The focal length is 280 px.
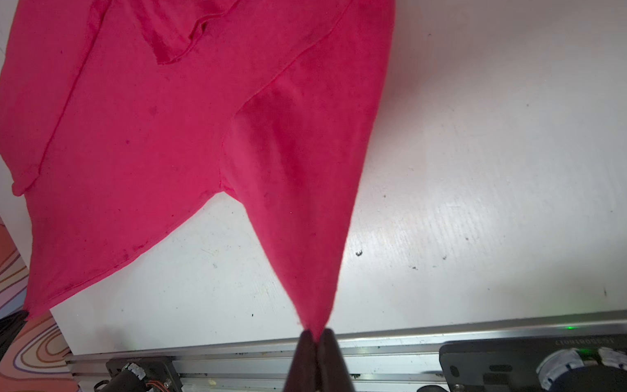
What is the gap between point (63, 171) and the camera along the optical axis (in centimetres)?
42.6

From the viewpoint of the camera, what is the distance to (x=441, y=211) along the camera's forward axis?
21.6cm

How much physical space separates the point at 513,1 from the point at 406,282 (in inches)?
8.06

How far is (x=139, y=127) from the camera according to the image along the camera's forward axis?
329 millimetres

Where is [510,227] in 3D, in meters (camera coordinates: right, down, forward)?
(0.143, 0.021, 0.199)

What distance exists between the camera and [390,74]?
0.203 m

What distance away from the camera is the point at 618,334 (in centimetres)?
18.6

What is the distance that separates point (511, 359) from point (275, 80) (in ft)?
0.927

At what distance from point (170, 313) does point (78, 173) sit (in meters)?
0.237

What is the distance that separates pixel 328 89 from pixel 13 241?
75.5cm

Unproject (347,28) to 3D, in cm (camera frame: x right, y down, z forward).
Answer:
(2.5, -11.8, 20.3)

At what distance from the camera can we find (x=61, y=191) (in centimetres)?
44.5

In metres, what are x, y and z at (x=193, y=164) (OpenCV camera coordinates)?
(-0.133, -0.034, 0.308)

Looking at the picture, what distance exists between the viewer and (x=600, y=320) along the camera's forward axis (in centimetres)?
20.0

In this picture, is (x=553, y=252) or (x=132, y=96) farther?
(x=132, y=96)

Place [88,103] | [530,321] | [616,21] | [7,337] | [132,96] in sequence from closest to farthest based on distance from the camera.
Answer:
[616,21], [530,321], [132,96], [88,103], [7,337]

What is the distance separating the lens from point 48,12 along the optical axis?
13.39 inches

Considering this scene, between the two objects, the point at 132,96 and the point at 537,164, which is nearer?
the point at 537,164

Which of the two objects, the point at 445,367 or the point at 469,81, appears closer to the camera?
the point at 469,81

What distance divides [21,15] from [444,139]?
55.0 centimetres

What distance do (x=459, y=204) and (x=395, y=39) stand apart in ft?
0.408

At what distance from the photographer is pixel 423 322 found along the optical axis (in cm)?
25.1

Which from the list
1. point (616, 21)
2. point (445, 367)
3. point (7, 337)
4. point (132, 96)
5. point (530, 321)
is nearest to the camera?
point (616, 21)
